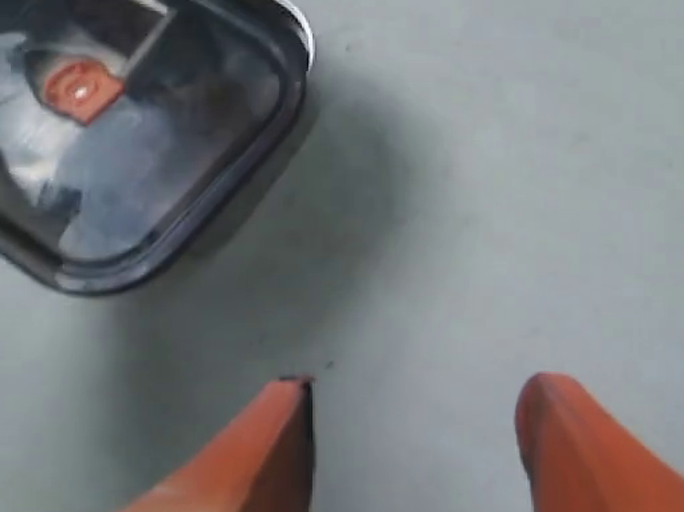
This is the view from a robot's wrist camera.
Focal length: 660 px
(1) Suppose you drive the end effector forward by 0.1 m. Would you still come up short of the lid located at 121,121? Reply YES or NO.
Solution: YES.
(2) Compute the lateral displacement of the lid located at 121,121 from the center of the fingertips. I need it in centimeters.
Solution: Left 14.5 cm.
